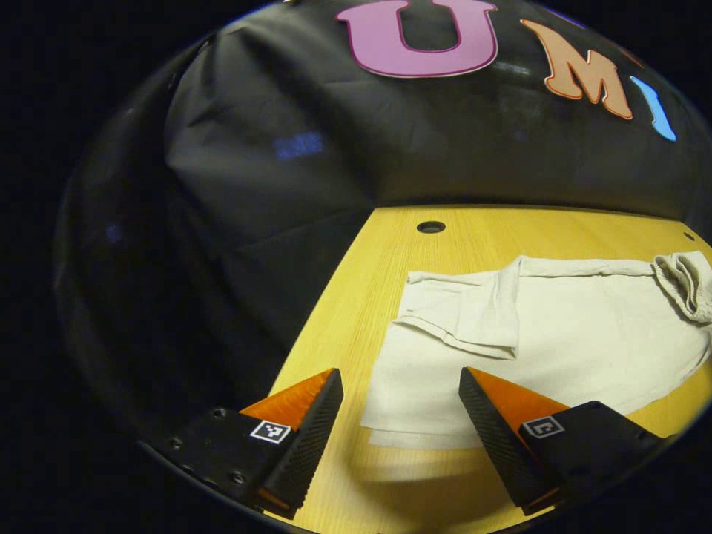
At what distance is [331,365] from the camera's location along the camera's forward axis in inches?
8.21

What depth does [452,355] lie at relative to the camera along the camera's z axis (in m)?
0.177

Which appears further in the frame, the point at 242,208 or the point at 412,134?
the point at 242,208

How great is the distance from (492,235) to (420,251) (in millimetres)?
138

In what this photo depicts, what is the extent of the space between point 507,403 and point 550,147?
0.543m

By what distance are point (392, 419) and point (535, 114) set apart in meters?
0.585

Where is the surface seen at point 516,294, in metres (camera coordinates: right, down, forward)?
(0.170, 0.034, 0.210)

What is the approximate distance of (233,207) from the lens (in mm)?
480

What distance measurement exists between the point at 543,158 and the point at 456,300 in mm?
431

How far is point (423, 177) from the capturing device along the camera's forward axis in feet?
1.518

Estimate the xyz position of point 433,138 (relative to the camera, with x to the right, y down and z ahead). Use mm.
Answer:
(139, -292, 388)

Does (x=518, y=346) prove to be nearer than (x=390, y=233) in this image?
Yes

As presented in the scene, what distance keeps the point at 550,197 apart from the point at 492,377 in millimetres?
546

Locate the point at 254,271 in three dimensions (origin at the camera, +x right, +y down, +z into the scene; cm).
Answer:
(-27.2, 1.3, 59.3)

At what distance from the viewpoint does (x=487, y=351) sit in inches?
6.51

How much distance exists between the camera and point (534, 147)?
0.327 metres

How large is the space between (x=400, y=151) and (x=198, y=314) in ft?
2.044

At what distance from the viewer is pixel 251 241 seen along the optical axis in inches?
21.22

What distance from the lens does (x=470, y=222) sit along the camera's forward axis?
41.5 centimetres

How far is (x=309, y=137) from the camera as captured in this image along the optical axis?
0.414 meters

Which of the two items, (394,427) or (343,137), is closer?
(394,427)

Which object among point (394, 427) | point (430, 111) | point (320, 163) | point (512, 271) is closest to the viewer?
point (394, 427)

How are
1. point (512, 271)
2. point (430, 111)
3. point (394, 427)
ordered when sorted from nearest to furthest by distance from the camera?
point (394, 427) < point (512, 271) < point (430, 111)
